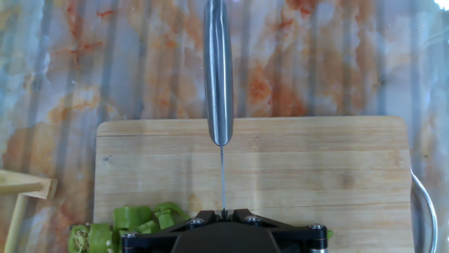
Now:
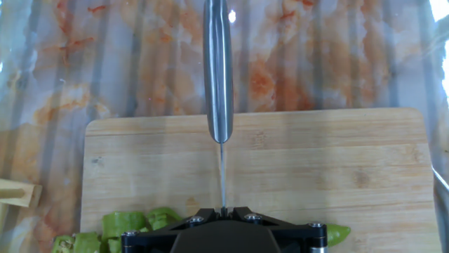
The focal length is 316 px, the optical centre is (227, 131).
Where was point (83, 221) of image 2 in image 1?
[96, 213]
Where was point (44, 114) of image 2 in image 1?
[58, 114]
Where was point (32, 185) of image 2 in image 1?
[49, 180]
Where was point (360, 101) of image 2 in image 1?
[350, 108]
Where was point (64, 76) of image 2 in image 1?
[76, 78]
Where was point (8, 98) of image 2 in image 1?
[24, 97]
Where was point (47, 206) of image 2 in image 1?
[62, 197]
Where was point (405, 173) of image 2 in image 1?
[387, 177]
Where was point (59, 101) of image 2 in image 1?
[71, 102]
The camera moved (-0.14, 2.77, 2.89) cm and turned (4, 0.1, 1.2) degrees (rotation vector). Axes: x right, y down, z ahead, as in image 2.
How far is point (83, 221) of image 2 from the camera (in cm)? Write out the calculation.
Same point in image 1: (96, 213)
Lens distortion: small
With the camera's turn undone = (96, 213) rotated by (-4, -0.1, -1.2) degrees = (95, 240)
Parallax in y = 240 - 221 = 19 px
Pixels from centre = 240 - 131 = 109 px
Depth = (focal length * move down - pixels from centre * move ahead) / parallax = (316 * 2.77 - 109 * 2.89) / 19 = (875.32 - 315.01) / 19 = 560.31 / 19 = 29.5 cm
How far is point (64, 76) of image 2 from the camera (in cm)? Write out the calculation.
Same point in image 1: (76, 78)
Lens distortion: small
With the camera's turn undone = (76, 78) rotated by (-4, -0.1, -1.2) degrees = (76, 104)
Parallax in y = 104 - 76 = 28 px
Pixels from centre = 104 - 131 = -27 px
Depth = (focal length * move down - pixels from centre * move ahead) / parallax = (316 * 2.77 - (-27) * 2.89) / 28 = (875.32 - (-78.03)) / 28 = 953.35 / 28 = 34.0 cm
